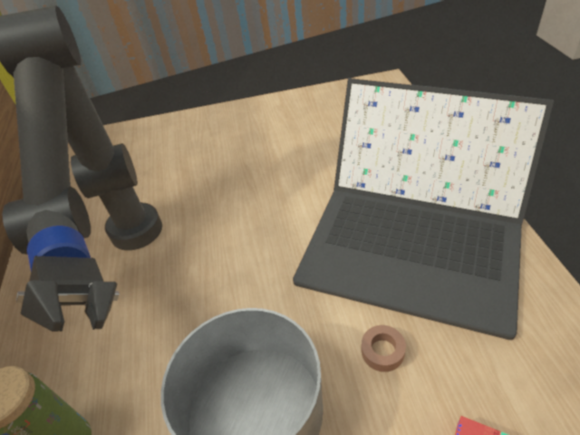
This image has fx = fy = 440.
Relative to the camera, the laptop at x=430, y=204 sits at a depth of 73.3 centimetres.
The estimated distance from pixel x=370, y=140 to the laptop at x=430, y=204 is 14.7 centimetres.
The jar at x=20, y=407 lies at roughly 43.4 centimetres from the camera.
Between pixel x=307, y=352 and pixel x=370, y=140, the object deeper in the scene is pixel x=370, y=140.
By my estimate, pixel x=147, y=239 is 74.9 centimetres from the camera.
Going straight from pixel x=130, y=209 to the jar at x=20, y=407 covers 34.5 centimetres.
